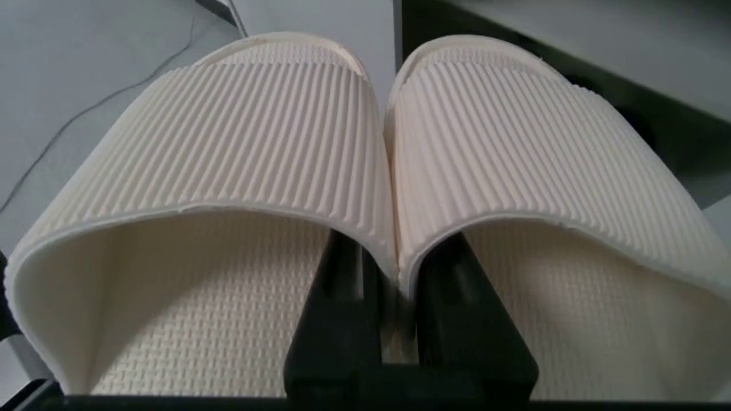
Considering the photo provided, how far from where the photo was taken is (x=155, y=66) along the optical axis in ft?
4.147
